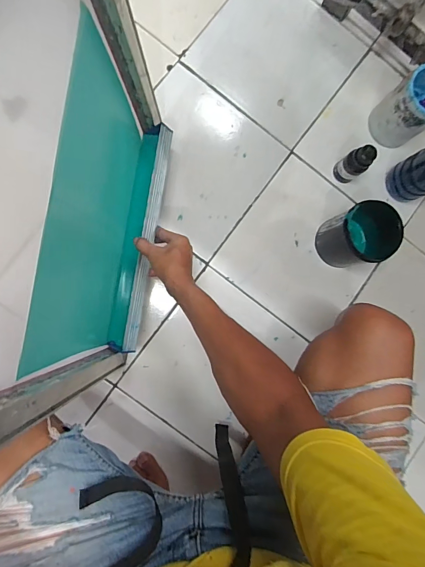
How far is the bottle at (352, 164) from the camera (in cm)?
71.2
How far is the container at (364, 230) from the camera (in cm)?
68.3
